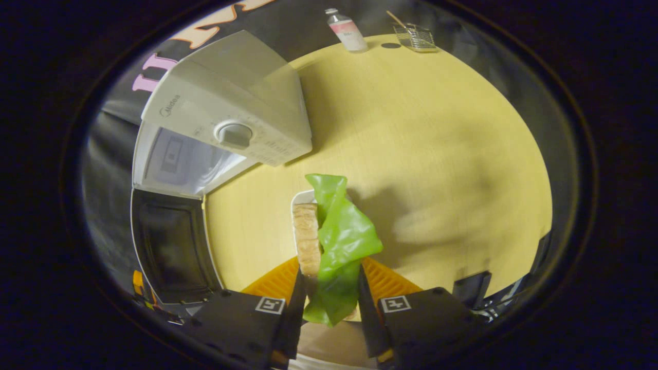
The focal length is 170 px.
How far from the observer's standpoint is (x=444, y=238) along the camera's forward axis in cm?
17.5

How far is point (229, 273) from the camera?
13.01 inches

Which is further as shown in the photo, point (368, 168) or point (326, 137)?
point (326, 137)

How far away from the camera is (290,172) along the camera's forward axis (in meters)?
0.289

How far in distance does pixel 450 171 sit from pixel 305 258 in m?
0.220

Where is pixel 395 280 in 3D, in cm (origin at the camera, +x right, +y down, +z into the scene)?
(4.5, 7.2, 9.0)

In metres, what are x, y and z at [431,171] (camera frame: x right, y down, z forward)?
(0.142, -0.027, 0.197)

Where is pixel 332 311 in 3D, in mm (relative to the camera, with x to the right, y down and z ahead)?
(2, 109, 94)

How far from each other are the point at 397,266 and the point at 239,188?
1.190ft

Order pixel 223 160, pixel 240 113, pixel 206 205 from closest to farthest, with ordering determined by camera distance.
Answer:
pixel 240 113
pixel 223 160
pixel 206 205

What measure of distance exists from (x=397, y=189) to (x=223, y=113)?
0.238m

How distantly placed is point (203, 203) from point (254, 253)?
269mm

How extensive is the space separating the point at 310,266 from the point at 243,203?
28.7 cm

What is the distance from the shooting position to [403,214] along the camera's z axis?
0.206 m

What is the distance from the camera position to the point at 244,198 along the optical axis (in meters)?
0.331

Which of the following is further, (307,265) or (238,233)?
(238,233)

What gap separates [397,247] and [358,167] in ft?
0.474

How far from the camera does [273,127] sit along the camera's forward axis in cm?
17.3

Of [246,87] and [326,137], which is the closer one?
[246,87]

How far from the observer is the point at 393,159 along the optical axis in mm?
222

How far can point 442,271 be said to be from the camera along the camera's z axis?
164 millimetres

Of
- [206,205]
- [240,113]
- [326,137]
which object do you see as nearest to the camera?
[240,113]

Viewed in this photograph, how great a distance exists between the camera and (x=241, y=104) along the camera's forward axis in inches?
4.83
